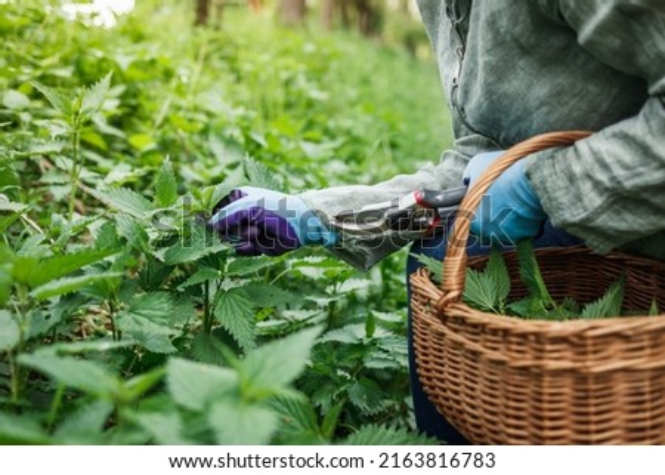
Query: how far past the spot at pixel (565, 355) is the purple and gray glove seen at (268, 222), depth-wise
Round it. Tell me briefly.
Result: by 28 cm
Query: Quick one: depth of the plant stem seen at (74, 166)? Round it. Tell me briefly.
Result: Approximately 151 cm.
Query: Between the pruning shears seen at (401, 213) and the basket handle seen at (475, 200), which is at greater depth? Tell me briefly.
Result: The pruning shears.
